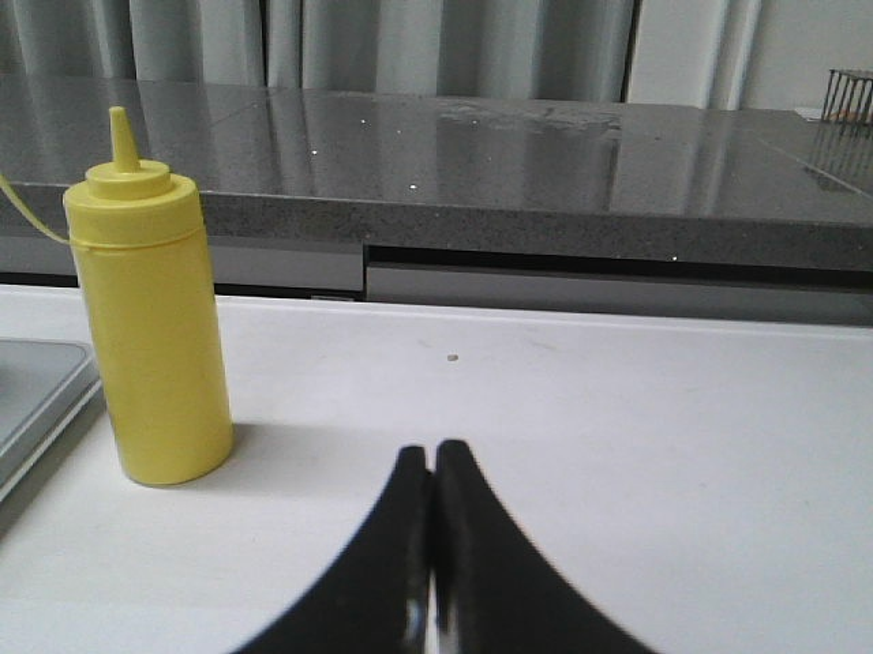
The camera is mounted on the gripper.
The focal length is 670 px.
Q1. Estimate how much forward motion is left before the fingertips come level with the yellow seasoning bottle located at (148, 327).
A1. 20.4 centimeters

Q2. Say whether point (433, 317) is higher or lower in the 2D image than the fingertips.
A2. Higher

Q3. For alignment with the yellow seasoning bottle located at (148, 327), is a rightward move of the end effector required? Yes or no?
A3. No

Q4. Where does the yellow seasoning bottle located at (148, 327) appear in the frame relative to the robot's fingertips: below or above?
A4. Above

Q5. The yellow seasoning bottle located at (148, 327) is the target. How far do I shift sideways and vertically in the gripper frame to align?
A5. 14.2 centimeters left, then 5.1 centimeters down

